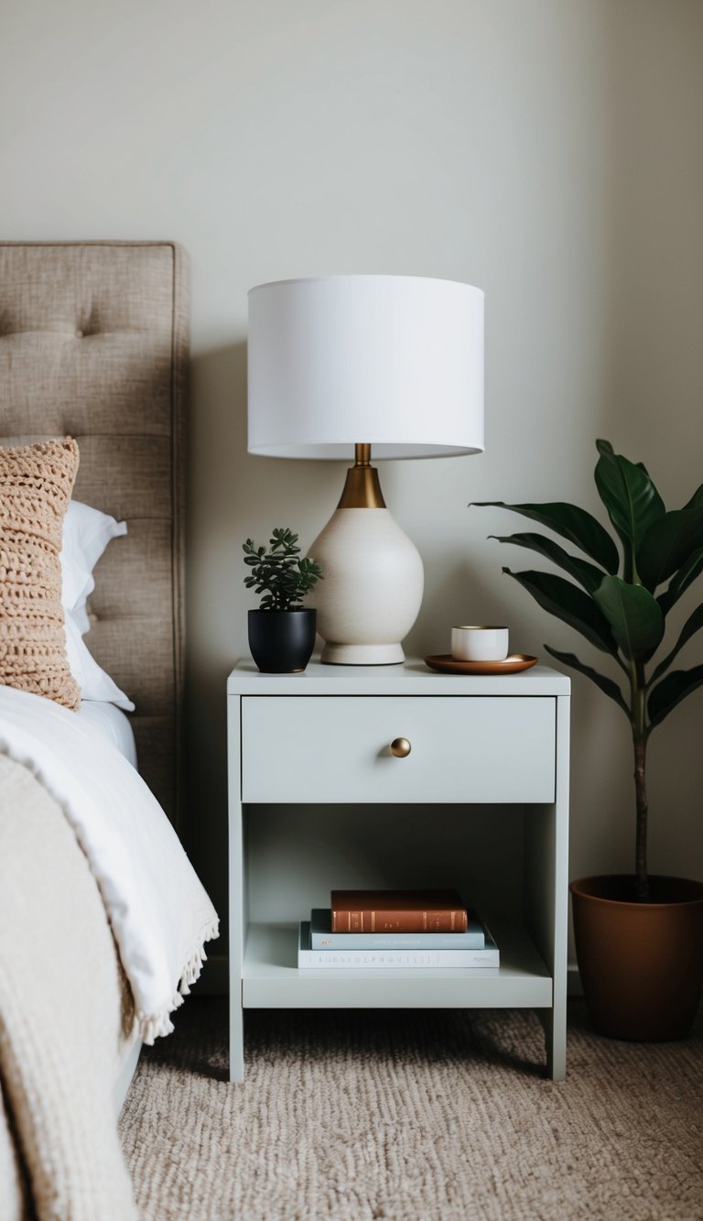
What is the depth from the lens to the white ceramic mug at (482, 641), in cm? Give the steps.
Opposite edges: (450, 643), (508, 644)
True size across the view: about 9.3 cm
Apparent size = sqrt((508 - 450)^2 + (644 - 643)^2) = 58 px
Focal length: about 1050 px
Depth = focal length * true size / apparent size = 1050 * 9.3 / 58 = 168.4 cm
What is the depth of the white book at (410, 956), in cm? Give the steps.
Opposite edges: (297, 945), (499, 950)
True size across the view: about 31.9 cm
Apparent size = sqrt((499 - 297)^2 + (950 - 945)^2) = 202 px
Depth = focal length * true size / apparent size = 1050 * 31.9 / 202 = 165.8 cm
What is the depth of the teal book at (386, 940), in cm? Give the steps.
Opposite edges: (309, 929), (484, 934)
True size across the view: about 27.8 cm
Apparent size = sqrt((484 - 309)^2 + (934 - 929)^2) = 175 px
Depth = focal length * true size / apparent size = 1050 * 27.8 / 175 = 166.8 cm
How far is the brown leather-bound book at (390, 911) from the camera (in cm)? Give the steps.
Opposite edges: (330, 911), (467, 911)
True size across the view: about 21.9 cm
Apparent size = 467 - 330 = 137 px
Depth = focal length * true size / apparent size = 1050 * 21.9 / 137 = 167.8 cm
